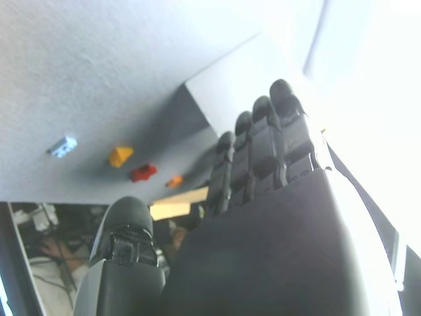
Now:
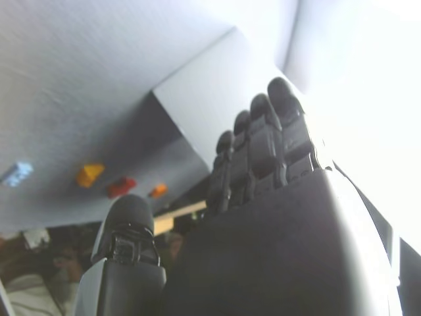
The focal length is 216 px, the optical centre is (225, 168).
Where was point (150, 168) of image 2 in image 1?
[172, 158]
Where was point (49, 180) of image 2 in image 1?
[86, 157]
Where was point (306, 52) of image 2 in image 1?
[327, 56]
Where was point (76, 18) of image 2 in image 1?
[134, 15]
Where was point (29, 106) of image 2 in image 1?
[84, 87]
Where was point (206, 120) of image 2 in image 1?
[231, 110]
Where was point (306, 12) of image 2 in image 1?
[329, 19]
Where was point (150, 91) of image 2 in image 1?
[183, 83]
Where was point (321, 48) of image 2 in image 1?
[341, 53]
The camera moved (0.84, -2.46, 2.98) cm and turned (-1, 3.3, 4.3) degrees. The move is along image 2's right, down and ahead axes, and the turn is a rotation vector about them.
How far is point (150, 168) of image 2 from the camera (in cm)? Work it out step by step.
In image 1: (172, 158)
Lens distortion: small
Without the rotation = (172, 158) rotated by (1, -3.3, -4.3) degrees = (158, 159)
Shift in y = 159 - 168 = -9 px, too small to triangulate
Depth ≈ 49.9 cm
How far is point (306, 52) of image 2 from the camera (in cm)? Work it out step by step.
In image 1: (327, 56)
Lens distortion: small
Without the rotation = (327, 56) rotated by (1, -3.3, -4.3) degrees = (304, 47)
Shift in y = 47 - 52 = -5 px, too small to triangulate
Depth ≈ 39.9 cm
